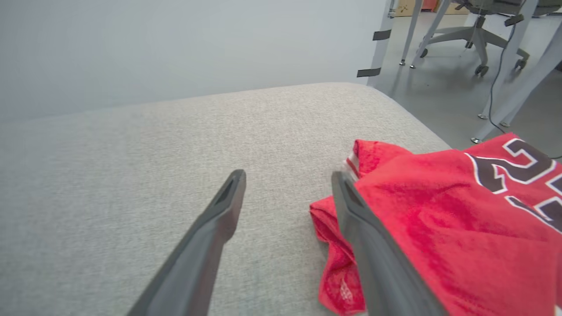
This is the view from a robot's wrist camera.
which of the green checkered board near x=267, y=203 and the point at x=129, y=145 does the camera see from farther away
I can't answer that: there isn't a green checkered board in the photo.
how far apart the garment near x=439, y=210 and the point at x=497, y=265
Best guess: 1.7 inches.
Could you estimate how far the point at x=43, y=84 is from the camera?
The depth is 19.5 inches.
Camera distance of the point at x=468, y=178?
It's 6.3 inches away.
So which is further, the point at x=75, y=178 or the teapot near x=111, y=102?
I can't find the teapot in this picture.
